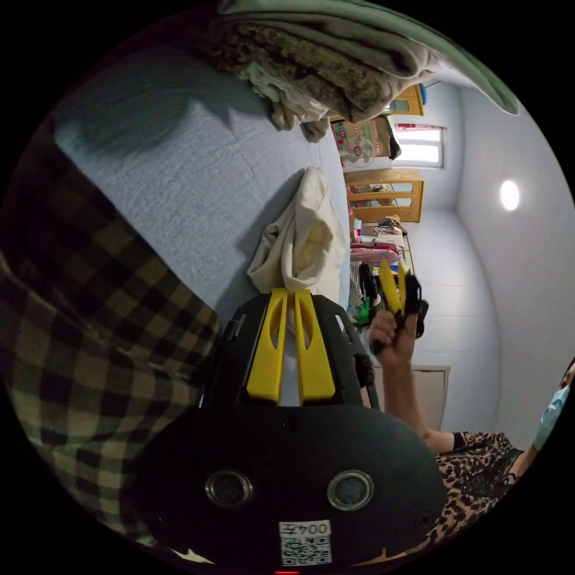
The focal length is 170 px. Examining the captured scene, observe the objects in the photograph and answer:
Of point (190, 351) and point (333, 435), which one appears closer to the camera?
point (333, 435)

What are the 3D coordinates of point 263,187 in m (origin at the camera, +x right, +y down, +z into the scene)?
(-0.033, -0.139, 0.196)

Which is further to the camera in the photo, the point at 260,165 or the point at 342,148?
the point at 342,148

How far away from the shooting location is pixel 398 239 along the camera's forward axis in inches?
97.87

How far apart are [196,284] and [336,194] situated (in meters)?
0.701

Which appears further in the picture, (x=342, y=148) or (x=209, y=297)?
(x=342, y=148)

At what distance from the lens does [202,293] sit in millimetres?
131

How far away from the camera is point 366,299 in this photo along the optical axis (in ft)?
6.765

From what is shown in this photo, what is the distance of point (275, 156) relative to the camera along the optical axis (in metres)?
0.214

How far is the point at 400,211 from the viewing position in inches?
115.06

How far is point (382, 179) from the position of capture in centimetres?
263.6

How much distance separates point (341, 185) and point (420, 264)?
2822 mm

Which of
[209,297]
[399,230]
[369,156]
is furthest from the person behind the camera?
[399,230]

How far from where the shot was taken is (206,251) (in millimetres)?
132

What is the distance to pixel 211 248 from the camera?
0.451 feet

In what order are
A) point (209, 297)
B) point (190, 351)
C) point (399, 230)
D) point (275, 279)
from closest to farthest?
point (190, 351) < point (209, 297) < point (275, 279) < point (399, 230)

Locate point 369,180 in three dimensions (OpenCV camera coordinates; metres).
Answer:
(1.653, -2.290, 2.775)

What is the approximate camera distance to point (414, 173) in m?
2.350

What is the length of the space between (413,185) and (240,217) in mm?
3831

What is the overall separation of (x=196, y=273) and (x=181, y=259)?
18mm

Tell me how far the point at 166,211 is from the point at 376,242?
287.2cm

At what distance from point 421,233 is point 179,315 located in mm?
4136

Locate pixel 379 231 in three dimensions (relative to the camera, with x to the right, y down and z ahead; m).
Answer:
(1.683, -1.131, 2.744)
